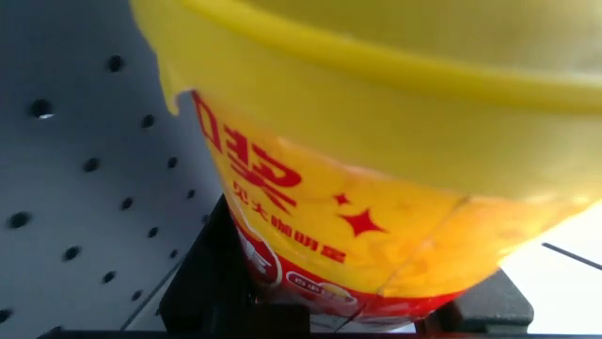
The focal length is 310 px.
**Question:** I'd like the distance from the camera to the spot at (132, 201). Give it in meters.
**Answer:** 0.124 m

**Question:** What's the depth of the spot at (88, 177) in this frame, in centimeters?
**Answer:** 10.4 cm

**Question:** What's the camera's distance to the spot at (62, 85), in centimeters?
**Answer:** 8.8 cm

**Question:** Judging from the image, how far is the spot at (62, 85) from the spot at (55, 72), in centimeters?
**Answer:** 0.4 cm

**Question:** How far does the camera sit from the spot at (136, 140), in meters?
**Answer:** 0.115 m

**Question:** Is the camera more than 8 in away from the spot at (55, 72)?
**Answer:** no

